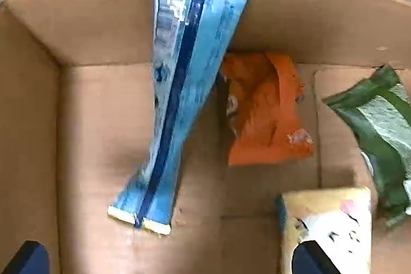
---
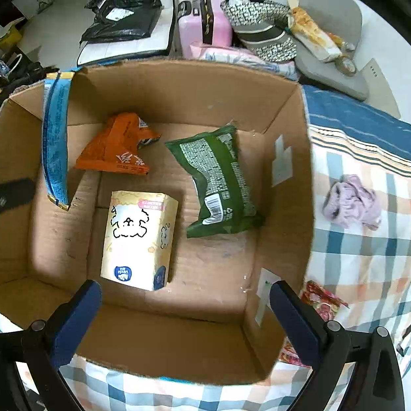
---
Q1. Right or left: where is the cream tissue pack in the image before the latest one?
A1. right

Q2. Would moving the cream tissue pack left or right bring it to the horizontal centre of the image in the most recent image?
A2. right

